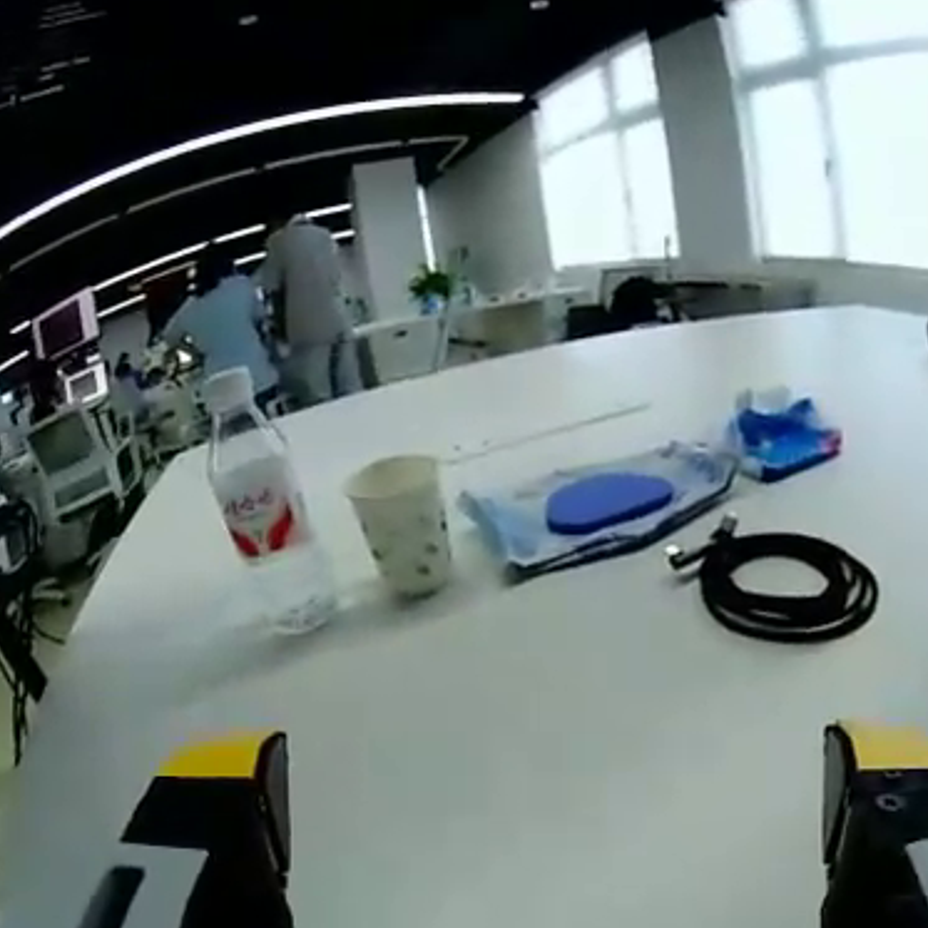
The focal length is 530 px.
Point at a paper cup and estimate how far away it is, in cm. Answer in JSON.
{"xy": [404, 521], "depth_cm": 31.9}
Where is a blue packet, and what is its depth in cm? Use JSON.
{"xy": [782, 431], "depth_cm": 48.3}
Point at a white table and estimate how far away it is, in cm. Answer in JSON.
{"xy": [541, 745], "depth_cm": 22.8}
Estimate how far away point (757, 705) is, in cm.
22.5
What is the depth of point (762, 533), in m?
0.344
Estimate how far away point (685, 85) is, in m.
2.326
